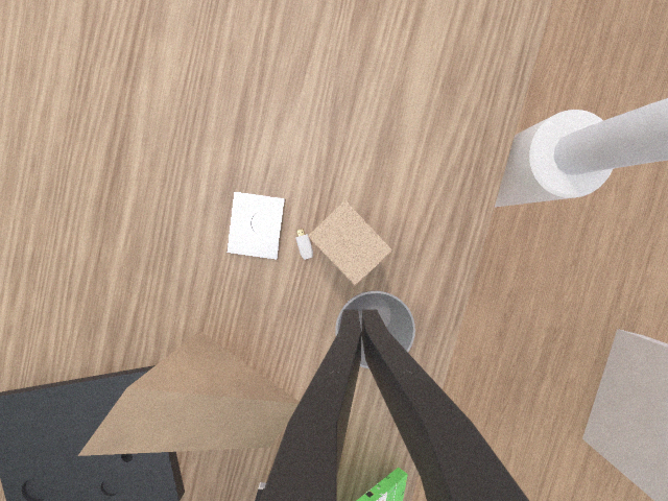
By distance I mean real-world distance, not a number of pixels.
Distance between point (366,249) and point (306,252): 12.1 cm
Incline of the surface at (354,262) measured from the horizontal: 0 deg
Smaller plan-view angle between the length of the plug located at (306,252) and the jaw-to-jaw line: 74 deg
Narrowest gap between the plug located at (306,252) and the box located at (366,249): 0.8 cm
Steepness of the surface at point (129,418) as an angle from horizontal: 42 deg
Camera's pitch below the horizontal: 86 deg
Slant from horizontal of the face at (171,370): 90 deg
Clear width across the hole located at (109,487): 2.1 cm
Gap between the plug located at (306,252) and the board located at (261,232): 1.6 cm
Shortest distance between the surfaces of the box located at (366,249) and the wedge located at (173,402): 15.8 cm
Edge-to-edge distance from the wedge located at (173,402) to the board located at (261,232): 9.6 cm
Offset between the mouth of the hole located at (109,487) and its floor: 0.3 cm
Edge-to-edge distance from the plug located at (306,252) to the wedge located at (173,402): 13.6 cm
